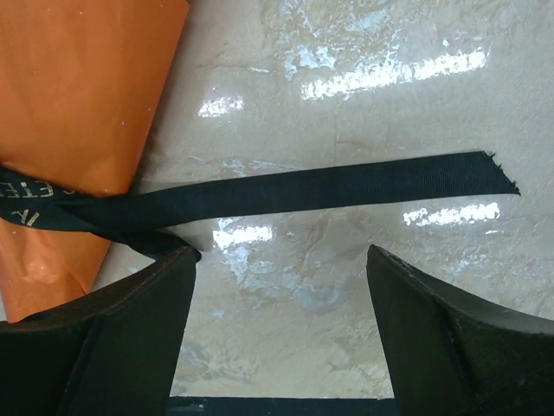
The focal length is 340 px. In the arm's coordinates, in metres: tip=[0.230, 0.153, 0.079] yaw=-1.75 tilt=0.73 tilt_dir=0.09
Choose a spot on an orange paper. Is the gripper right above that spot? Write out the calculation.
Orange paper: pixel (85, 64)
Spot straight below the gripper: (307, 223)
Error right in the picture ≈ -0.095 m
Error up in the picture ≈ 0.084 m
Picture right, in the arm's axes = (cos(yaw), sin(yaw)) = (cos(-1.75), sin(-1.75)) = (-0.178, -0.984)
Picture up, in the arm's axes = (-sin(yaw), cos(yaw)) = (0.984, -0.178)
Move = error right × picture right + error up × picture up = -0.095 × (-0.178, -0.984) + 0.084 × (0.984, -0.178) = (0.100, 0.079) m
Target = tip + move = (0.230, 0.153) + (0.100, 0.079) = (0.330, 0.232) m
Distance to move = √(0.100² + 0.079²) = 0.127 m
Lined up (within 0.02 m)? 0.127 ≥ 0.02, so no
